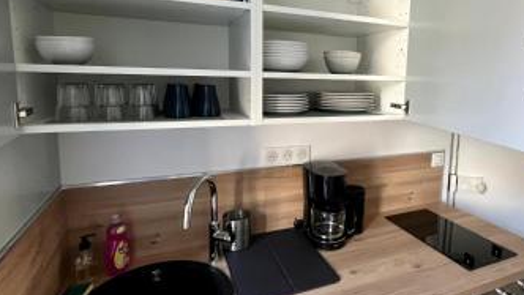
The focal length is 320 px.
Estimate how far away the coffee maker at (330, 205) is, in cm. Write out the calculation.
Edge pixels: (332, 161), (332, 249)
True size ≈ 33.6 cm
Apparent size = 249 − 161 = 88 px
Distance = focal length × true size ÷ apparent size = 320 × 33.6 ÷ 88 = 122.2 cm
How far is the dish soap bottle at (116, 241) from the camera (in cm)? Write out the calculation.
Edge pixels: (118, 214), (115, 274)
True size ≈ 19.4 cm
Apparent size = √((118 − 115)² + (274 − 214)²) = 60 px
Distance = focal length × true size ÷ apparent size = 320 × 19.4 ÷ 60 = 103.5 cm
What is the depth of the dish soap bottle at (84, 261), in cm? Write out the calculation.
Edge pixels: (85, 234), (81, 282)
True size ≈ 14.9 cm
Apparent size = √((85 − 81)² + (282 − 234)²) = 48 px
Distance = focal length × true size ÷ apparent size = 320 × 14.9 ÷ 48 = 99.3 cm
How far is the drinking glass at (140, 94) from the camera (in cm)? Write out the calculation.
Edge pixels: (128, 94), (156, 94)
True size ≈ 8.3 cm
Apparent size = 156 − 128 = 28 px
Distance = focal length × true size ÷ apparent size = 320 × 8.3 ÷ 28 = 94.9 cm
